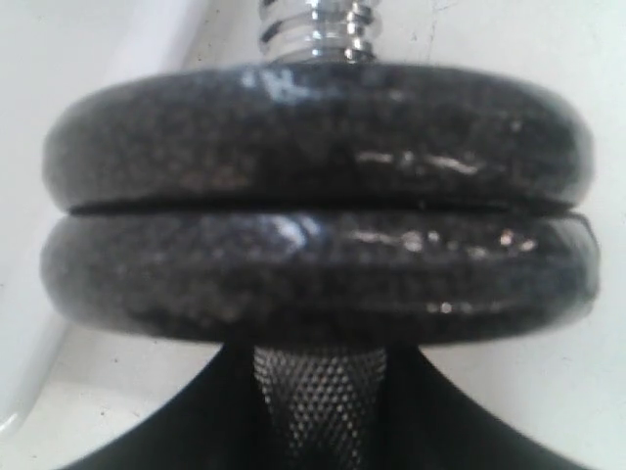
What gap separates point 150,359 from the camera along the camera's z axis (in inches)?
5.89

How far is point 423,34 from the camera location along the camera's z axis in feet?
0.490

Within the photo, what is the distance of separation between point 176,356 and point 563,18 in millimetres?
163

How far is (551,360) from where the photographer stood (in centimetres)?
15.8

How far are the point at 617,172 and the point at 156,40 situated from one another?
152 mm

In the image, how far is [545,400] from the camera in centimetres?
15.9

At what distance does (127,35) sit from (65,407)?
11.4 centimetres

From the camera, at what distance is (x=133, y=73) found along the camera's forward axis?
0.148m

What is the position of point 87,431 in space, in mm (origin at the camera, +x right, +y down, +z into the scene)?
(-67, 66, 147)

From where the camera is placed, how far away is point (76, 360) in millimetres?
147

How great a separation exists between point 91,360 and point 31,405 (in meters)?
0.021

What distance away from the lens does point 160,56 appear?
0.149m

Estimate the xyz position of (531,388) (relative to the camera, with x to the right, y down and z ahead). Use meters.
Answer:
(0.072, 0.057, 0.158)

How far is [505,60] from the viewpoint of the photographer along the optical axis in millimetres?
153
